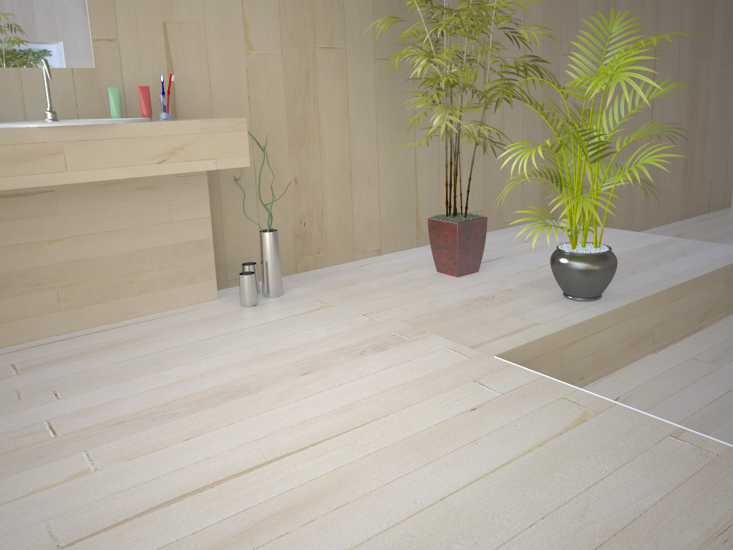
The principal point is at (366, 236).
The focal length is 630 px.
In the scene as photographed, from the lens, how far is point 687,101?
5237mm

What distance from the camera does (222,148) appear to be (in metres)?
2.25

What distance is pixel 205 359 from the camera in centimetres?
210

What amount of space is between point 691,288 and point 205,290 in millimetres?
2126

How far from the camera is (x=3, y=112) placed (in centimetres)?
229

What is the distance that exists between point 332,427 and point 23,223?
4.61 feet

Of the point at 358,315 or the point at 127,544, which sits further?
the point at 358,315

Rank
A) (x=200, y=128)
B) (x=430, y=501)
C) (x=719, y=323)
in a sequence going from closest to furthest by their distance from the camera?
(x=430, y=501)
(x=200, y=128)
(x=719, y=323)

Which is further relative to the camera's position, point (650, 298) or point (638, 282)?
point (638, 282)

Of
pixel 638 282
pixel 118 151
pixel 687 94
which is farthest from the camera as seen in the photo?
pixel 687 94

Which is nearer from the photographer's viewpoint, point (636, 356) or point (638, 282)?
point (636, 356)

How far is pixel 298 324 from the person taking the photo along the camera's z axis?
240 centimetres

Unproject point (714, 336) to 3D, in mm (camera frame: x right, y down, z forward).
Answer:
(1551, 445, 2821)

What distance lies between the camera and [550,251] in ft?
11.1

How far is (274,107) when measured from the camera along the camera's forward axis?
9.65 ft

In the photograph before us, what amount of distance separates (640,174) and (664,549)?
4.26 m

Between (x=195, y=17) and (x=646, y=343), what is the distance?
2.32m

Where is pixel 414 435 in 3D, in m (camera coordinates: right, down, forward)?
(0.12, 0.49, 1.56)

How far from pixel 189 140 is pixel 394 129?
1455 millimetres

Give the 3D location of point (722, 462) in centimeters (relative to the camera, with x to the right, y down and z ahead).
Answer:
(79, 50, 140)

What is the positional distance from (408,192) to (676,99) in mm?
2922

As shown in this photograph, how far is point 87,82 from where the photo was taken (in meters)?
2.44

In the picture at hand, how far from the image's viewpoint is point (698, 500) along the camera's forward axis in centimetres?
127
